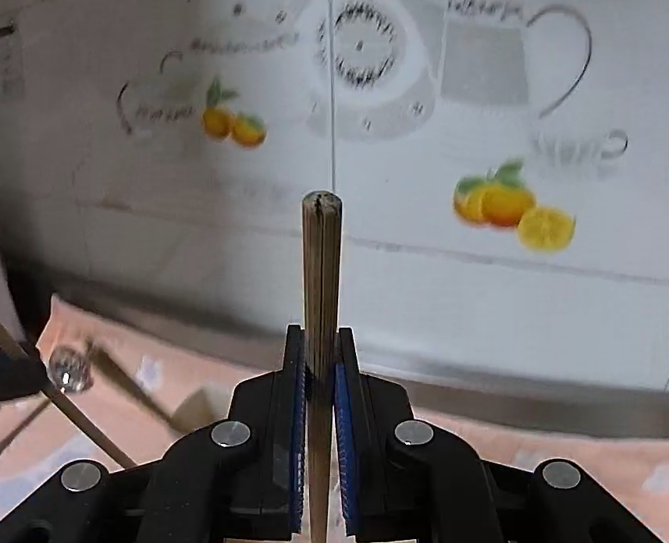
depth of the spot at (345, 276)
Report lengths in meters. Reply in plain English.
Estimated at 0.426 m.

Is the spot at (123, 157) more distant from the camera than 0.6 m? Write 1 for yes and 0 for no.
0

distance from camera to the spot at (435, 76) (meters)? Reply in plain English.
0.323 m.

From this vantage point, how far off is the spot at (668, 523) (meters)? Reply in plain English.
It's roughly 0.336 m from the lens.

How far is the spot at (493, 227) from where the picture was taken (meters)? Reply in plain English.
The spot at (493, 227) sits about 0.359 m away.

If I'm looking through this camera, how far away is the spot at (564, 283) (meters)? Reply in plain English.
About 0.359 m.

